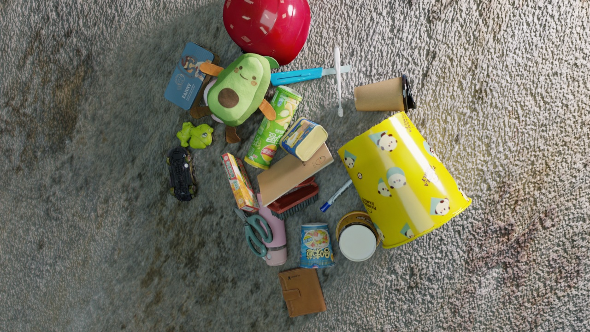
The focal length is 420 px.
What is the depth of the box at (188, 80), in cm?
114.2
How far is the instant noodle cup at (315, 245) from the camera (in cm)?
111.4
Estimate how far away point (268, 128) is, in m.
1.072
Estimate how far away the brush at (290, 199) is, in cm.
109.5
